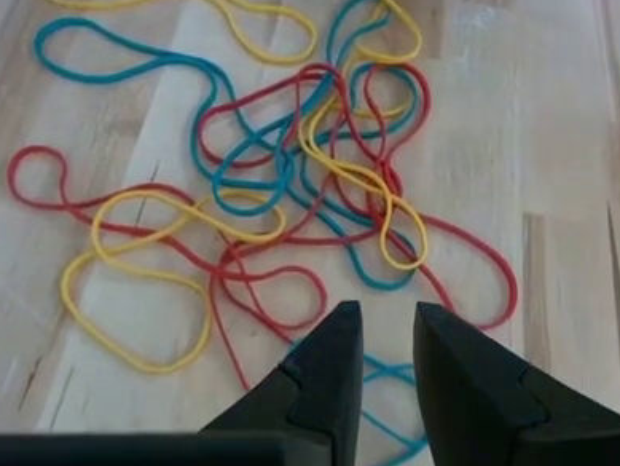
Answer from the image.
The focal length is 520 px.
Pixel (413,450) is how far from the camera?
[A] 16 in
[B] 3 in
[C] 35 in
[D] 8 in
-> [D]
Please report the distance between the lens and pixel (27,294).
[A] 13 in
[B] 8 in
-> [B]
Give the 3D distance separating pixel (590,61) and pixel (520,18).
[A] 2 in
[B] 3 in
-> [A]
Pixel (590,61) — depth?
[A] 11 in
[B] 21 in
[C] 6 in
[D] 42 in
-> [A]
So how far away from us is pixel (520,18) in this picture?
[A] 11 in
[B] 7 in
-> [A]
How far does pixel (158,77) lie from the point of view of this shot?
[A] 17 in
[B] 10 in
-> [B]
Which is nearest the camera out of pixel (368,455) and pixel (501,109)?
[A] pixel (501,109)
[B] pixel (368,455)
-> [B]
